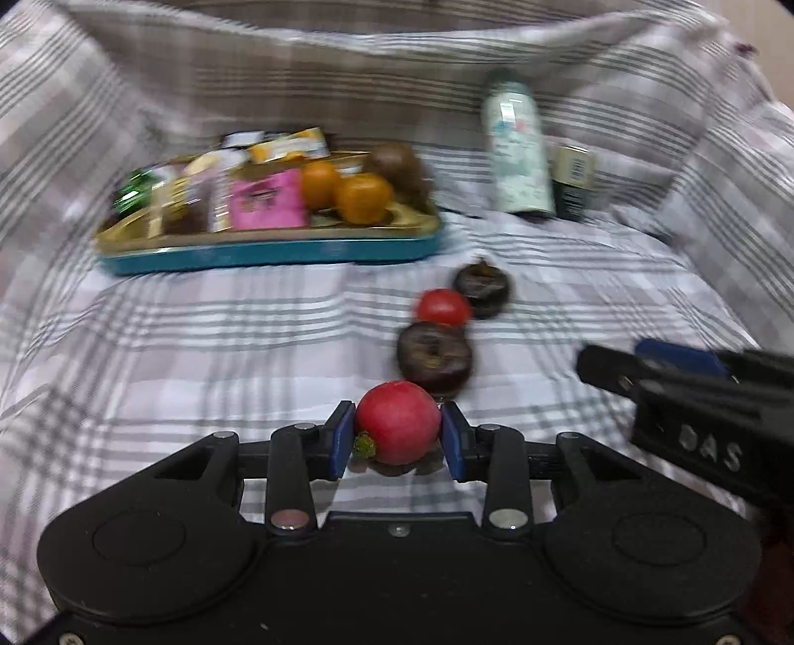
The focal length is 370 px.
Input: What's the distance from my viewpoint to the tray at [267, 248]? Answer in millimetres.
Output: It's roughly 253 mm from the lens.
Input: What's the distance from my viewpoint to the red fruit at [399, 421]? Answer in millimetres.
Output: It's roughly 136 mm from the lens.
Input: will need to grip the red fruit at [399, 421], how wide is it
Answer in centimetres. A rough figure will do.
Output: About 3 cm.
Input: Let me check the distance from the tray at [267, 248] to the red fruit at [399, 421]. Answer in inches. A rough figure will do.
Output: Just about 7 in.
